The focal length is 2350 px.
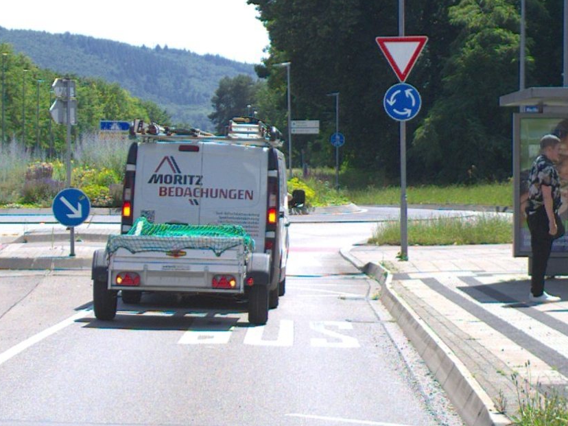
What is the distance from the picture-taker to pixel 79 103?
4625cm

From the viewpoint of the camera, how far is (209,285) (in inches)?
916

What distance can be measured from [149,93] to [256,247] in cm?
5706

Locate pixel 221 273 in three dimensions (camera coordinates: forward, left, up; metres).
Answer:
(23.09, 0.62, -0.59)

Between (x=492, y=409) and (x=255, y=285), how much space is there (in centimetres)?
839

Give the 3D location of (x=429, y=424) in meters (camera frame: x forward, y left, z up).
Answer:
(15.17, -0.94, -1.36)

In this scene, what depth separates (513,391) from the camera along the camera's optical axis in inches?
616

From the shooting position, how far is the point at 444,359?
64.8ft

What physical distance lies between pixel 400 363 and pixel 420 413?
465cm

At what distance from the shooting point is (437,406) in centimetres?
1643

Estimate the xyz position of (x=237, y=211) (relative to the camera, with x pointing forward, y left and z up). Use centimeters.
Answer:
(2652, 52, 2)

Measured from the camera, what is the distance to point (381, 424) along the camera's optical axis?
15.2m

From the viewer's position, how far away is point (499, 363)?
18.2 metres

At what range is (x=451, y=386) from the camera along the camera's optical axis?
18.2 meters

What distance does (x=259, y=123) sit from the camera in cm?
2658

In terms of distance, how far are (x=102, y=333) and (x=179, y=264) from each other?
1023mm

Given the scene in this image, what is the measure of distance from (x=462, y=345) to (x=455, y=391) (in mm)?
2515
